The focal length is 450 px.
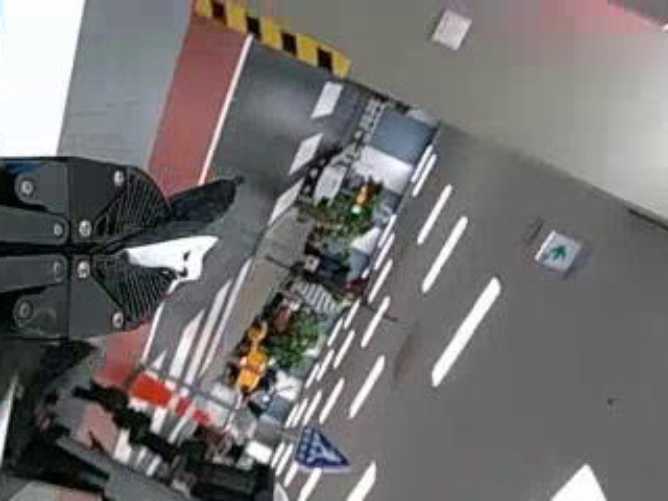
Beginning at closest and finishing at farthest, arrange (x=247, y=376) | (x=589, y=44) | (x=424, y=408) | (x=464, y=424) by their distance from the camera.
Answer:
(x=589, y=44) → (x=464, y=424) → (x=424, y=408) → (x=247, y=376)

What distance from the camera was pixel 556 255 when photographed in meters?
3.174

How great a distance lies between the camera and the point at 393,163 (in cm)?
1357.0

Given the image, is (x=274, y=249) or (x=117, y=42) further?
(x=274, y=249)

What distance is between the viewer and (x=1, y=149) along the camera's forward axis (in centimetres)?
44.5

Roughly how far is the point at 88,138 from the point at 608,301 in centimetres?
288.3

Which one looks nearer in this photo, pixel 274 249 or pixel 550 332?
pixel 550 332

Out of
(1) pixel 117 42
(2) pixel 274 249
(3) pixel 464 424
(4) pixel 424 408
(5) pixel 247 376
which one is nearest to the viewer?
(1) pixel 117 42

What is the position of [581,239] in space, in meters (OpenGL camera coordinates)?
(1.804, 0.085, -3.358)

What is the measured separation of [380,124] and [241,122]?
34.354 feet

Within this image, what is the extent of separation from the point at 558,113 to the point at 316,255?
29.935 feet

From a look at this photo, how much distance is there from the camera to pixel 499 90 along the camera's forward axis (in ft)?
6.713

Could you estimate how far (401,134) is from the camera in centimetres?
1354.1

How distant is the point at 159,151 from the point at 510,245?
11.539 ft

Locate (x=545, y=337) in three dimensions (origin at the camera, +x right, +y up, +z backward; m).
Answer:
(1.475, -0.606, -3.203)

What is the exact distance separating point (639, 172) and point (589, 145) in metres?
0.255

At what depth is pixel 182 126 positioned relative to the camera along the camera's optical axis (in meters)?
2.746

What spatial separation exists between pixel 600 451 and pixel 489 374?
1520mm

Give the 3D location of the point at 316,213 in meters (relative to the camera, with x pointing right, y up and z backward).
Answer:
(-0.376, 0.753, -9.299)

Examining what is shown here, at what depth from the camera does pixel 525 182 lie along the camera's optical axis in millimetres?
5074

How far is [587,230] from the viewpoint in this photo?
10.835ft

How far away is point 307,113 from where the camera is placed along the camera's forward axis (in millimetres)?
6319
